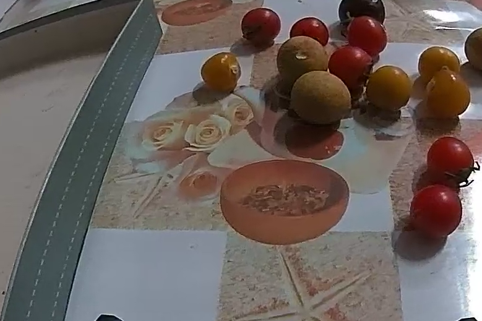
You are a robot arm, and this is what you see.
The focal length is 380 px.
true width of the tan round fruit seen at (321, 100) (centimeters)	2.6
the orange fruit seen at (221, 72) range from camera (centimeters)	17.8
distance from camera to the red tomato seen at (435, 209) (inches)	5.1
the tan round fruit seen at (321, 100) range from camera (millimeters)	158
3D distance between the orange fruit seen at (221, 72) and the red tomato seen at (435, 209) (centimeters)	11.9
